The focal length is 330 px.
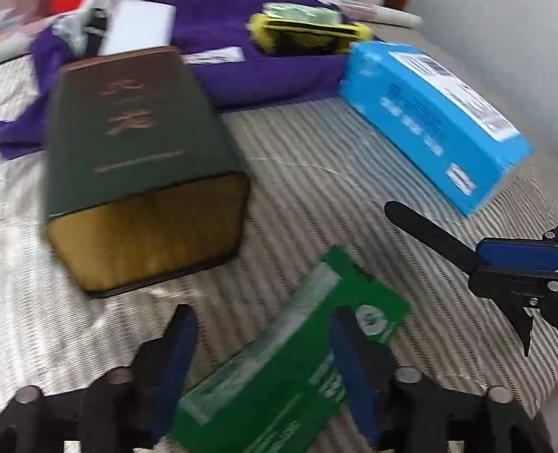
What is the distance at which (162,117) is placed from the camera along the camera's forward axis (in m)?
0.12

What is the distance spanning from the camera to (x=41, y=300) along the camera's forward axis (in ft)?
0.41

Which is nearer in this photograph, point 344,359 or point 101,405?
point 101,405

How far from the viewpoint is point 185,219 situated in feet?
0.39

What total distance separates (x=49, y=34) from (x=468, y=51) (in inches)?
29.17

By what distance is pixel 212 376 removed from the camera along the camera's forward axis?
125mm

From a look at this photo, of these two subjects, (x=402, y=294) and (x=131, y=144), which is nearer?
(x=131, y=144)

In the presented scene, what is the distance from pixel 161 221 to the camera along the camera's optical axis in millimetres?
113

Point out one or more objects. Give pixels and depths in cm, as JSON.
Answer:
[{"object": "strap", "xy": [418, 227], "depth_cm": 16.4}, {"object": "dark green box", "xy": [141, 158], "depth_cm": 10.5}, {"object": "green foil packet", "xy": [269, 397], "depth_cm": 12.3}]

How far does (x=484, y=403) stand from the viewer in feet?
0.21

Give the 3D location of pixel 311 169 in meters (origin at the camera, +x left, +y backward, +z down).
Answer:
(-0.021, -0.211, -0.037)

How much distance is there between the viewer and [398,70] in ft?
0.70

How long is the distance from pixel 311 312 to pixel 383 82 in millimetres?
182

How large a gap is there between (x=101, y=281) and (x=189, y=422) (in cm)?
7.0

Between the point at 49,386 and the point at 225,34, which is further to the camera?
the point at 225,34

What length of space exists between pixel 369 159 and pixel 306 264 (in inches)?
4.27

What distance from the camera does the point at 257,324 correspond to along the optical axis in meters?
0.14

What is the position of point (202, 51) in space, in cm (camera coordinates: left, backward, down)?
(7.3, -28.0, -17.1)
